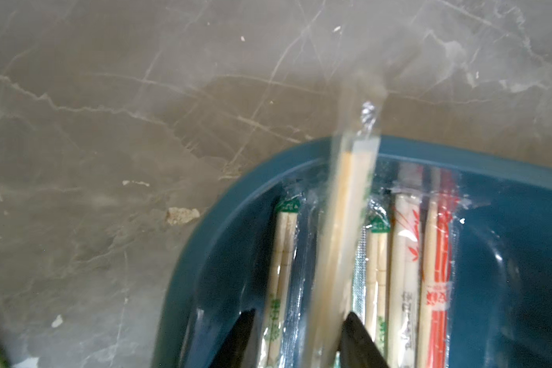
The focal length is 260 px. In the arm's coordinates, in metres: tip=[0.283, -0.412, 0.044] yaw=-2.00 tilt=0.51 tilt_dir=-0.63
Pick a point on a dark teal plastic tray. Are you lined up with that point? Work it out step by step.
Dark teal plastic tray: at (532, 262)
Where the gripper would land: (288, 303)
Offset right in the picture ≈ 0.112 m
Offset up in the picture ≈ 0.015 m
Picture right, in the arm's axes = (cos(yaw), sin(yaw)) = (cos(-2.00), sin(-2.00)) = (-0.416, -0.909)
Picture up, in the arm's axes = (-sin(yaw), cos(yaw)) = (0.909, -0.416)
Move = offset right × picture right + offset up × picture up = 0.112 × (-0.416, -0.909) + 0.015 × (0.909, -0.416) = (-0.033, -0.108) m
Target = tip + move = (0.283, -0.412) + (-0.033, -0.108) = (0.250, -0.520) m
Length of the move = √((-0.033)² + (-0.108)²) = 0.113 m
Lined up (within 0.02 m)? 0.113 ≥ 0.02, so no
